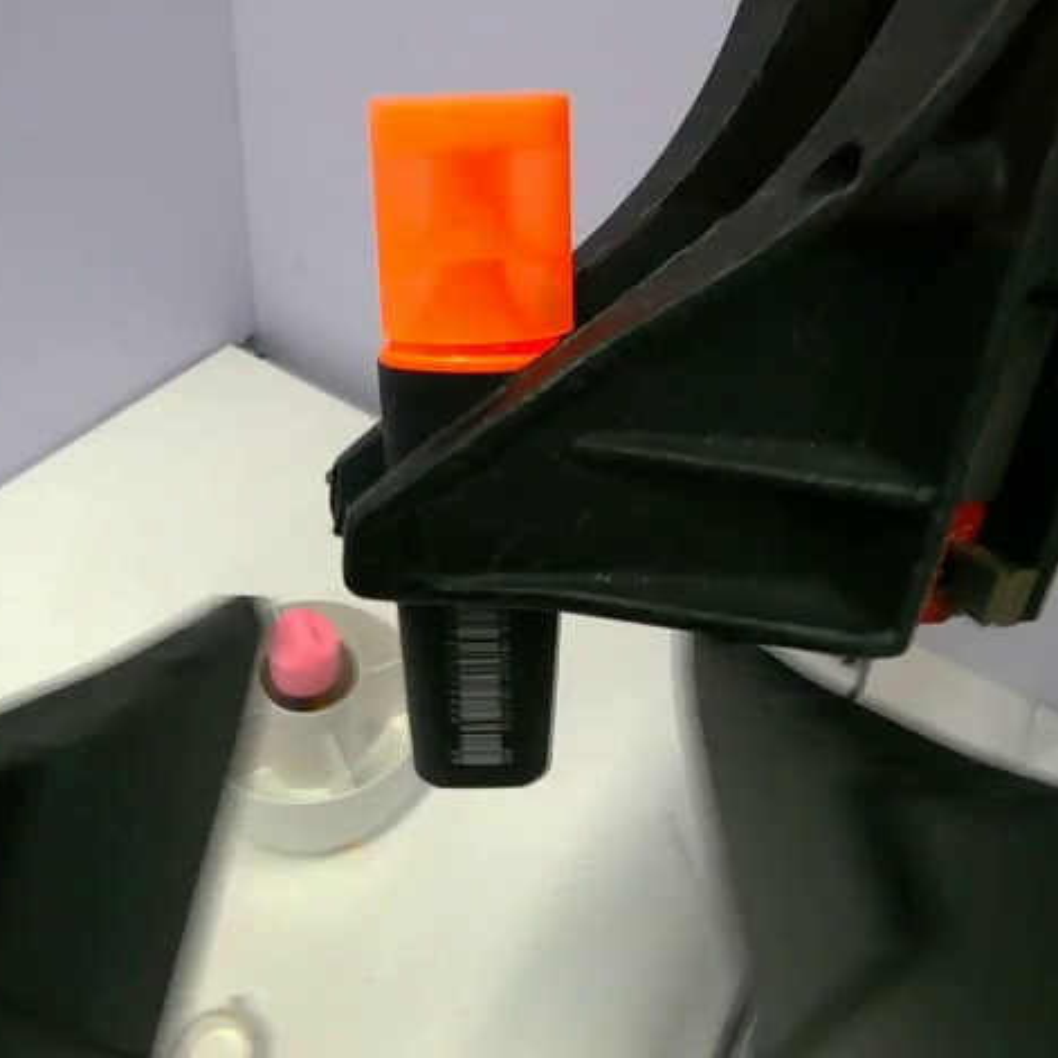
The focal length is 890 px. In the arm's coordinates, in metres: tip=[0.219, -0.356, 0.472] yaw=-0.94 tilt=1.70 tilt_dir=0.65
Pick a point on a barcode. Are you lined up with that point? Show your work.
Barcode: pixel (477, 643)
Spot straight below the gripper: (469, 625)
Error right in the image ≈ 0.001 m
Error up in the image ≈ -0.013 m
Image right, in the arm's axes = (cos(yaw), sin(yaw)) = (cos(-0.94), sin(-0.94)) = (0.590, -0.808)
Image up, in the arm's axes = (-sin(yaw), cos(yaw)) = (0.808, 0.590)
Move = error right * image right + error up * image up = 0.001 * (0.590, -0.808) + (-0.013) * (0.808, 0.590) = (-0.010, -0.008) m
Goal = tip + move = (0.219, -0.356) + (-0.010, -0.008) = (0.209, -0.364) m
Length of the move = sqrt((-0.010)^2 + (-0.008)^2) = 0.013 m
Lined up (within 0.02 m)? 0.013 < 0.02, so yes
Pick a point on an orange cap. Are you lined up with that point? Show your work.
Orange cap: pixel (472, 169)
Spot straight below the gripper: (469, 625)
Error right in the image ≈ -0.008 m
Error up in the image ≈ 0.013 m
Image right, in the arm's axes = (cos(yaw), sin(yaw)) = (cos(-0.94), sin(-0.94)) = (0.590, -0.808)
Image up, in the arm's axes = (-sin(yaw), cos(yaw)) = (0.808, 0.590)
Move = error right * image right + error up * image up = -0.008 * (0.590, -0.808) + 0.013 * (0.808, 0.590) = (0.006, 0.014) m
Goal = tip + move = (0.219, -0.356) + (0.006, 0.014) = (0.225, -0.342) m
Length of the move = sqrt(0.006^2 + 0.014^2) = 0.015 m
Lined up (within 0.02 m)? 0.015 < 0.02, so yes
